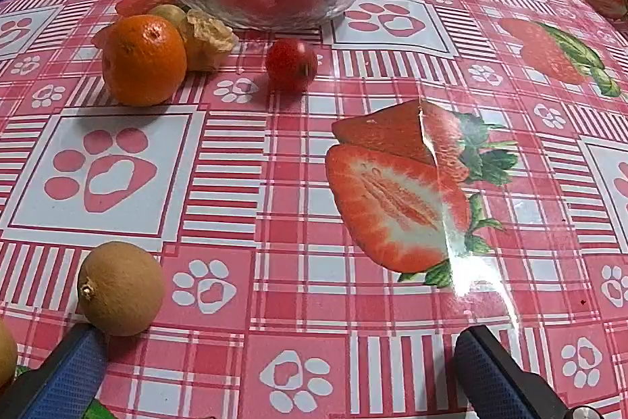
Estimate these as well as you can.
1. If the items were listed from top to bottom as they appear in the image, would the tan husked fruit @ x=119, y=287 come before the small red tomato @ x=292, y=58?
no
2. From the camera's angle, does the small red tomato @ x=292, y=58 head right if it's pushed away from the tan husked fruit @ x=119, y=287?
yes
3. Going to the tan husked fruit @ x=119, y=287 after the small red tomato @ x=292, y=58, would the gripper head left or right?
left
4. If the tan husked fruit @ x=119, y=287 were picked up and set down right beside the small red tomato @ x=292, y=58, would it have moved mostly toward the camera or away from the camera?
away from the camera
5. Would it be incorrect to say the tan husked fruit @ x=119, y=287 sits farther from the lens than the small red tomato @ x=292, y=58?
yes
